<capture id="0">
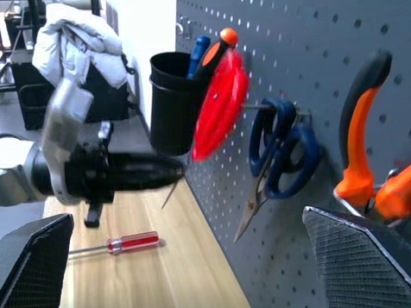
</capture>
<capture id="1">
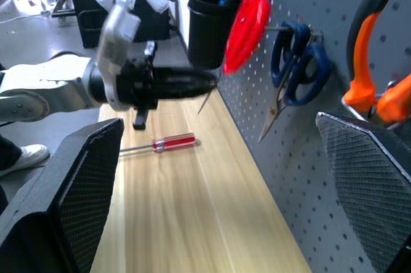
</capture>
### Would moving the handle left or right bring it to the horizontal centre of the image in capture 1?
left

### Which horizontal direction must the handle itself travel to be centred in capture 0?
left

